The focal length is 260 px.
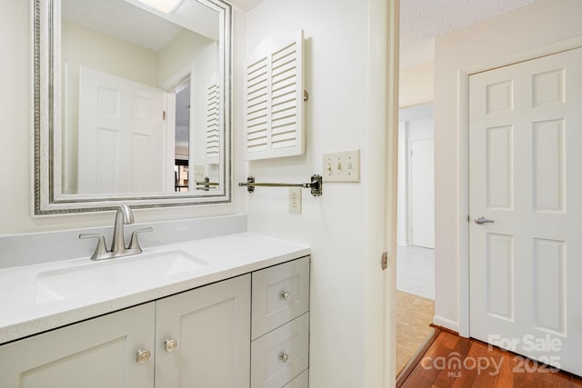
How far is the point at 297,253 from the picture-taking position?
3.74 ft

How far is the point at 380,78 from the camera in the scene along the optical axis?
3.13ft

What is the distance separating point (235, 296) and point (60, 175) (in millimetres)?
825

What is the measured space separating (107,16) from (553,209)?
264cm

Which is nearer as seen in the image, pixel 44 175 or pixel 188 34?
pixel 44 175

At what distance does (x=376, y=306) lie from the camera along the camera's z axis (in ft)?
3.18

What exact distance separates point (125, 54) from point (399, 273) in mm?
3466

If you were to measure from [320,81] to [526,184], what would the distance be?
158 cm

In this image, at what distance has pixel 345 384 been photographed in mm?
1060

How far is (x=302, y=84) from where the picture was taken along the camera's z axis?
1171mm

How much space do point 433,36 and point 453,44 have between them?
180 millimetres

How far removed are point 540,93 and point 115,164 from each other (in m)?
2.49

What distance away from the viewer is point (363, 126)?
3.36ft

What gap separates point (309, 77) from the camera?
47.7 inches

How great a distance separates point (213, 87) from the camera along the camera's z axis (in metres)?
1.46

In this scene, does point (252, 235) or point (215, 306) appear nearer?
point (215, 306)

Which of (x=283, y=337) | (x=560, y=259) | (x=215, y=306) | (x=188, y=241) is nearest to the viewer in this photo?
(x=215, y=306)

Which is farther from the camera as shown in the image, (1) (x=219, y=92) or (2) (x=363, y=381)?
(1) (x=219, y=92)

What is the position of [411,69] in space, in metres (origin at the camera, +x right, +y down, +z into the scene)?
(1.30, -1.35, 2.78)

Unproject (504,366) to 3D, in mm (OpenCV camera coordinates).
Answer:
(1374, 1113, 1655)

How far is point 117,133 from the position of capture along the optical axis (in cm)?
114

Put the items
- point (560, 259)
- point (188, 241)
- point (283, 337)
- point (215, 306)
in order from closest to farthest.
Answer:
point (215, 306) < point (283, 337) < point (188, 241) < point (560, 259)

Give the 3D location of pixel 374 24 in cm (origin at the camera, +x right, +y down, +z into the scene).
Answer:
(31, -64, 96)
